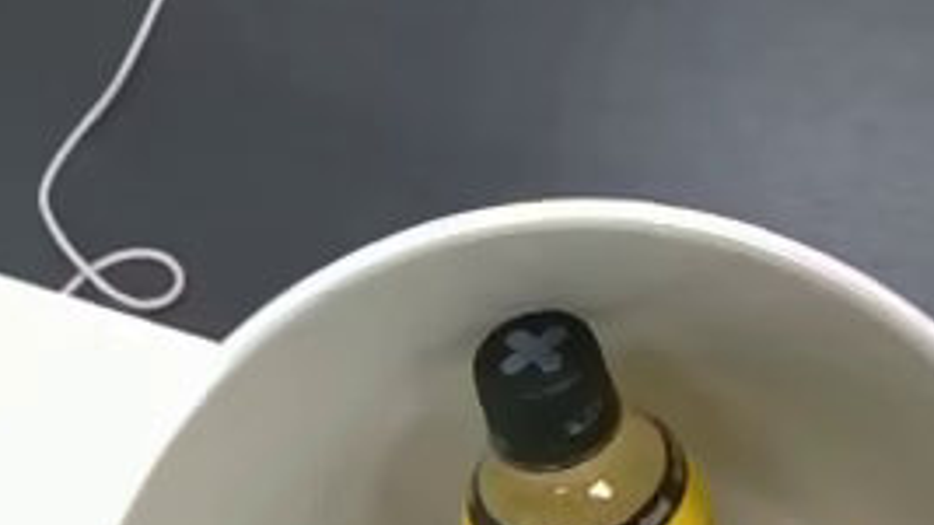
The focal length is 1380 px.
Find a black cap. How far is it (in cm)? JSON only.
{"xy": [547, 386], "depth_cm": 30.4}
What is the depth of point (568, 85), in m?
1.290
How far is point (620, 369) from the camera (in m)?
0.367
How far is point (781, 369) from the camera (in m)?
0.317
